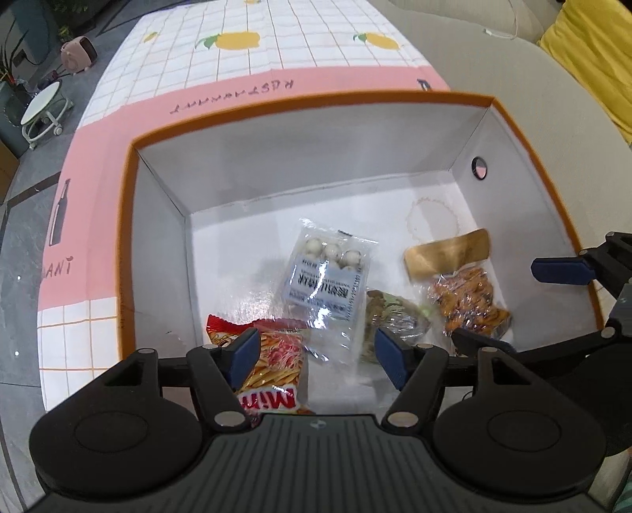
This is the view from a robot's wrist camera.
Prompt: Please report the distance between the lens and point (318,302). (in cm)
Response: 21.7 centimeters.

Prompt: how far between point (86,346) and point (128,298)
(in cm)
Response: 15.9 centimeters.

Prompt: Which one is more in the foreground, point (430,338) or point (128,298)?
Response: Point (128,298).

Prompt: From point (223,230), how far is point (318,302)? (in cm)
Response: 10.9 centimeters.

